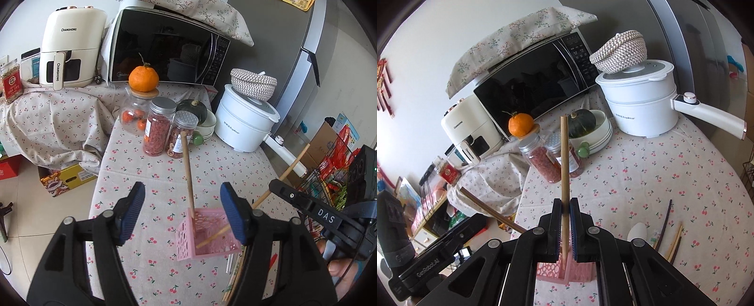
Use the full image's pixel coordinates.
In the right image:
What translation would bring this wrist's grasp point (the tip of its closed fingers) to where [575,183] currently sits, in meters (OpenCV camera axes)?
(0.023, 0.010, 0.247)

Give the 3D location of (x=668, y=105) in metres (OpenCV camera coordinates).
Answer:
(0.249, -0.147, 0.266)

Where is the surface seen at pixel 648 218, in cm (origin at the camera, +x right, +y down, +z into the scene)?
(15.3, 10.0, 22.6)

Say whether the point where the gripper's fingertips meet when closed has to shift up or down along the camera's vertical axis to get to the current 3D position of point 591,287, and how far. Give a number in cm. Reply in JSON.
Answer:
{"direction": "down", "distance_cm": 17.5}

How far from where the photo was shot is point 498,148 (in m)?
0.597

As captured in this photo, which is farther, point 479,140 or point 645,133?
point 479,140

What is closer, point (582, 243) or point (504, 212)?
point (582, 243)

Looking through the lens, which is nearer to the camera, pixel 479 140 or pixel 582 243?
pixel 582 243

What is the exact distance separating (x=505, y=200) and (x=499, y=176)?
147 millimetres

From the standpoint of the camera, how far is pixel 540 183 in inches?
17.40

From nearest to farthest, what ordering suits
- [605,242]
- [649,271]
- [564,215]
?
[649,271], [605,242], [564,215]

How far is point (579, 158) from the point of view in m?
0.375

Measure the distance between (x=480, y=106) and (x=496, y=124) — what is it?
16.2 centimetres

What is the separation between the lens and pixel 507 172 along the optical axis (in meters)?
0.586

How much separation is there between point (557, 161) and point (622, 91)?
0.232m

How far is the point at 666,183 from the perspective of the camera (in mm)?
251

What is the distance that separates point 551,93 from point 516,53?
0.204 metres

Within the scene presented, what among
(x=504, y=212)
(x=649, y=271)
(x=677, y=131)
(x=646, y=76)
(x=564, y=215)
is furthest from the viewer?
(x=504, y=212)

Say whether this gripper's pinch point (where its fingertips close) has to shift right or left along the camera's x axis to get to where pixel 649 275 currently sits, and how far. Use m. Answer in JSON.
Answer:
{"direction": "right", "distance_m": 0.035}

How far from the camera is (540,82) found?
451 mm

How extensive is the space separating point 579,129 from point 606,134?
7.7 centimetres

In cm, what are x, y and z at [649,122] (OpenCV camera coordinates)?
(20.9, -10.9, 31.1)

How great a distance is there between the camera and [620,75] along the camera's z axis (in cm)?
30.4

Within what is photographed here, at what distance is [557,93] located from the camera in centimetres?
49.5

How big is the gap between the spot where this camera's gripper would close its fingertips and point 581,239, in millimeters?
56

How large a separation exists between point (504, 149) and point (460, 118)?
24.2 cm

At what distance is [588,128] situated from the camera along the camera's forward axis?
15.36 inches
